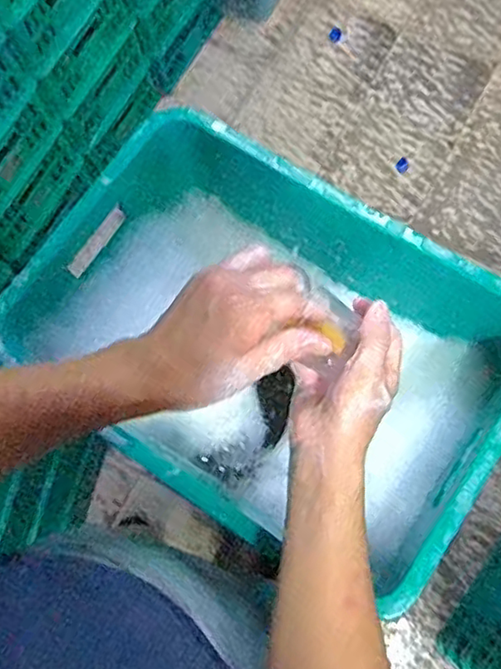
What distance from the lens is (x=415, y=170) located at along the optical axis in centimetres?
171.0

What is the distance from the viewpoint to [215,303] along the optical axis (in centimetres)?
40.3

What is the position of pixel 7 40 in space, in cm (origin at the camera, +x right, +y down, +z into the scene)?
(-48.3, -58.4, 128.3)

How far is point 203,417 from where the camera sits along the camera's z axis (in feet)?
2.627

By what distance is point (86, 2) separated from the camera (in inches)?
56.08

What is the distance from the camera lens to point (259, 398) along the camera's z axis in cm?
80.9

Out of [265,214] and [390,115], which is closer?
[265,214]

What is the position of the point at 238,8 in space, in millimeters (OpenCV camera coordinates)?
(-34, -962, 1874)

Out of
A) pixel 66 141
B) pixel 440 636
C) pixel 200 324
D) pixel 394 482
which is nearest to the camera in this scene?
pixel 200 324

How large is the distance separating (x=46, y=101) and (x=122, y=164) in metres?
0.861

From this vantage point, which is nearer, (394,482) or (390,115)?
(394,482)

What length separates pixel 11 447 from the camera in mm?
406

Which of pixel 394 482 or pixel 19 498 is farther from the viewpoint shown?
pixel 394 482

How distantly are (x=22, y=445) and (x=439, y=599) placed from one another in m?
1.267

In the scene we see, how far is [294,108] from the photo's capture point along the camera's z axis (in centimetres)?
180.4

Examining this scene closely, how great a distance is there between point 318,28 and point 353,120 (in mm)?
345

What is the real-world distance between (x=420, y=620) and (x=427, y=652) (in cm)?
6.9

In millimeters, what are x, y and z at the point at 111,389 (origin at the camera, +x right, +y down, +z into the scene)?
(-92, 37, 412)

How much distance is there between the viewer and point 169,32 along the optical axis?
174.7 cm

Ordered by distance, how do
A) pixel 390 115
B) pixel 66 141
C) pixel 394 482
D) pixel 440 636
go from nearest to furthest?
pixel 394 482 → pixel 440 636 → pixel 66 141 → pixel 390 115

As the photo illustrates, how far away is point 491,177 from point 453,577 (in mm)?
1070

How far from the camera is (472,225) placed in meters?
1.665

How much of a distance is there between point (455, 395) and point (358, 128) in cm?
126.0
